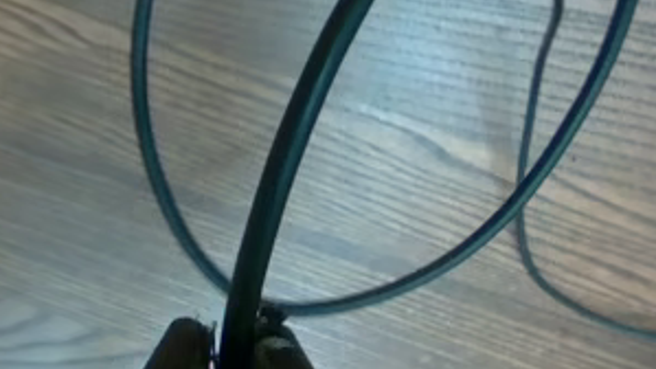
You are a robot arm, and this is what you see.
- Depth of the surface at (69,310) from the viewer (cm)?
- 38.5 cm
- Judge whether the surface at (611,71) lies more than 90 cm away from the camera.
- no
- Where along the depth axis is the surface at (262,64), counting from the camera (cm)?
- 36.2 cm
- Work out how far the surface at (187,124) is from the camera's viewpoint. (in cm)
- 36.6 cm
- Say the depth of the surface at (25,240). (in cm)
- 37.3 cm
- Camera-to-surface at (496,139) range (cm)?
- 38.2 cm
